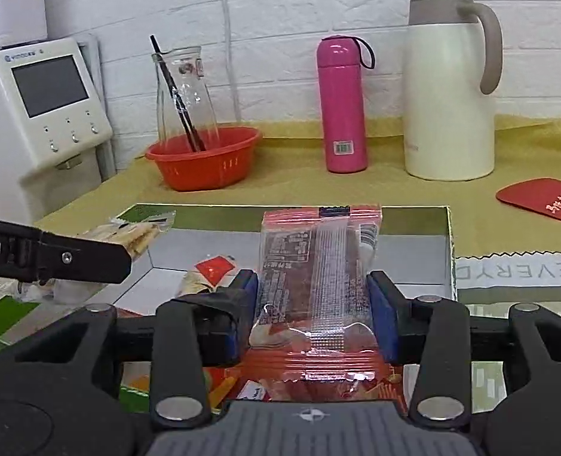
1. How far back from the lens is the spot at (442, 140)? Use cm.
54.9cm.
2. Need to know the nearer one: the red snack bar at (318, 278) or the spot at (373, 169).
The red snack bar at (318, 278).
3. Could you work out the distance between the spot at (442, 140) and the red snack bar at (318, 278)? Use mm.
459mm.
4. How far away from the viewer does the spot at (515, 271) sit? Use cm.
33.4cm.
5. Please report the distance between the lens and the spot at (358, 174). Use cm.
63.9cm.
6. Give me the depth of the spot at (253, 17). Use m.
0.675m.
